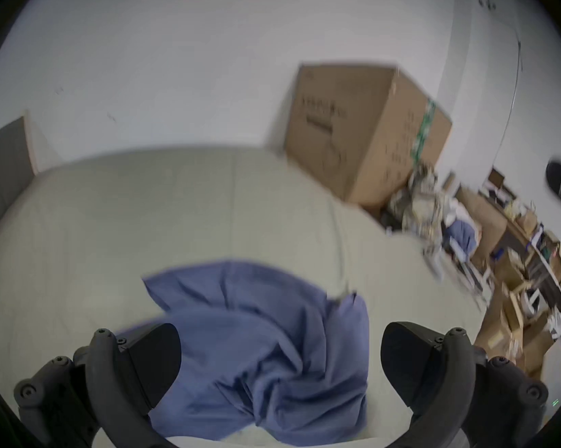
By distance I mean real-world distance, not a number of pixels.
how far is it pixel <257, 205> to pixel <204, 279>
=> 25.1 cm
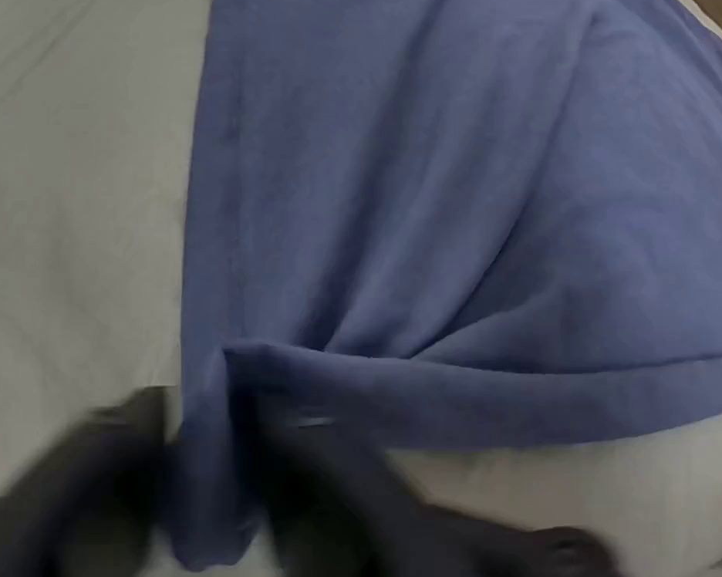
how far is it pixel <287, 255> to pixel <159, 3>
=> 17.8 cm
